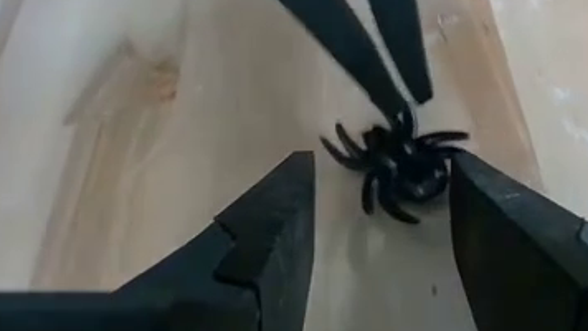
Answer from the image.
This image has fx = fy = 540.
Estimate how much forward motion is left before the fingertips come level with the black spider @ (402, 161). Measure in millimetres. No need to be exact. Answer: 6
What vertical offset, in the gripper frame, lies between the black spider @ (402, 161) and the gripper's approach axis? Measure in millimetres. No need to be exact. Use signs: + is down. Answer: -2
What's the lateral misalignment of the black spider @ (402, 161) relative to the jaws? Measure in millimetres. No need to be exact. Positive means right. Answer: 3
